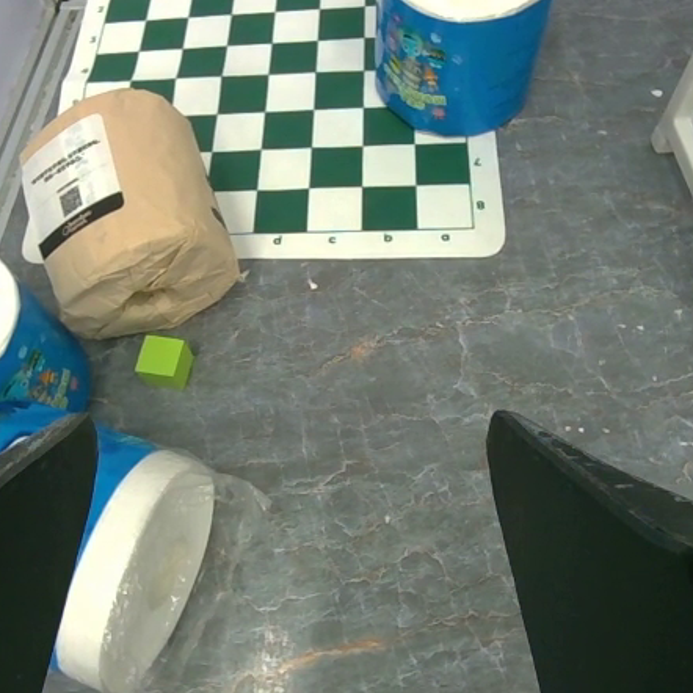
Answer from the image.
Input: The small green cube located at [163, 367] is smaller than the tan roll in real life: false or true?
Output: true
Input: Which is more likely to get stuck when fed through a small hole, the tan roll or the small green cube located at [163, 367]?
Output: the tan roll
